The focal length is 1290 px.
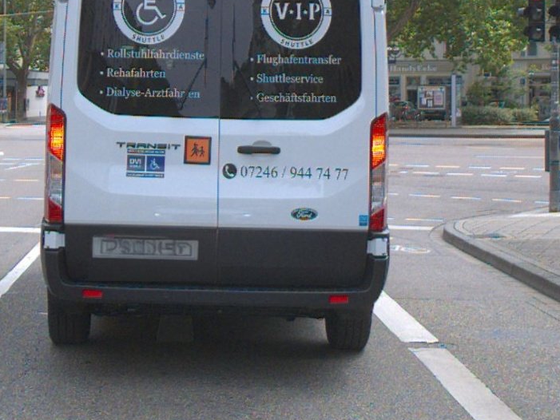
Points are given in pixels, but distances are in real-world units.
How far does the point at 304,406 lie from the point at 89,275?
1313 mm

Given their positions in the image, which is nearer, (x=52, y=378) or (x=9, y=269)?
(x=52, y=378)

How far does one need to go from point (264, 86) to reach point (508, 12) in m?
68.4

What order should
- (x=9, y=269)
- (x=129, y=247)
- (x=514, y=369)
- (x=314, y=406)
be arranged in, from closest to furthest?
(x=314, y=406)
(x=129, y=247)
(x=514, y=369)
(x=9, y=269)

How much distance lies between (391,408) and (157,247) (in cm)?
154

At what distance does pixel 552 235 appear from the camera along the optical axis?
1417cm

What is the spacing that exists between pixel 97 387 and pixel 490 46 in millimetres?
68507

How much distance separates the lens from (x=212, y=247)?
7.06 meters

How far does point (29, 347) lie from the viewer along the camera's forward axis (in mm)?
7983

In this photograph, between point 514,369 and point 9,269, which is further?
point 9,269

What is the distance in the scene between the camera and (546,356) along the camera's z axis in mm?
8131

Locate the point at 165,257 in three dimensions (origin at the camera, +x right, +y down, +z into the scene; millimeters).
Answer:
(-635, 250, 7164)

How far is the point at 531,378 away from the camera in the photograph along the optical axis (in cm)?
745

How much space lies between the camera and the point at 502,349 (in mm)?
8348

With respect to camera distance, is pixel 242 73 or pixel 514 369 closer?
pixel 242 73

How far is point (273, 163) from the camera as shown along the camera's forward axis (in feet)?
23.4

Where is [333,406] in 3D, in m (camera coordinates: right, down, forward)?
(0.27, 0.96, 6.74)

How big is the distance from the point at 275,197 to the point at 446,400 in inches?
54.7

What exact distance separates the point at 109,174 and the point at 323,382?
1593 mm

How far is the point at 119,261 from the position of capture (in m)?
6.72

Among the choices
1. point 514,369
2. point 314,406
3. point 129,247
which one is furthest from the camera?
point 514,369

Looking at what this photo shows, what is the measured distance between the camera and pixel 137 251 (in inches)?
282

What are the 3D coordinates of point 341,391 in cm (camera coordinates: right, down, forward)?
(33, 94, 713)
